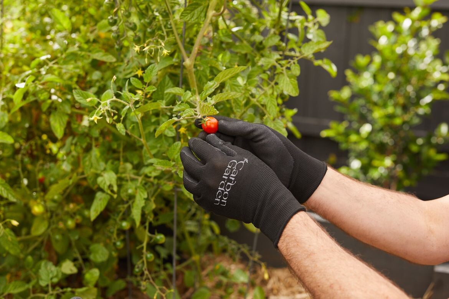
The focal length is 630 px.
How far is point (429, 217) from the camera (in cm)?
113.5
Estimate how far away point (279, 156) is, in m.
1.046
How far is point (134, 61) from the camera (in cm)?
107.7
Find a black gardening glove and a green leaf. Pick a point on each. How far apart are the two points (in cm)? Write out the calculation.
Black gardening glove: at (274, 155), depth ≈ 103.7 cm
Green leaf: at (139, 204), depth ≈ 106.3 cm
Gap in the image plane ≈ 24.0 cm
Depth gap = 106.3 − 103.7 = 2.6 cm
Distance = √(gap in the image plane² + depth gap²) = √(24.0² + 2.6²) = 24.1 cm
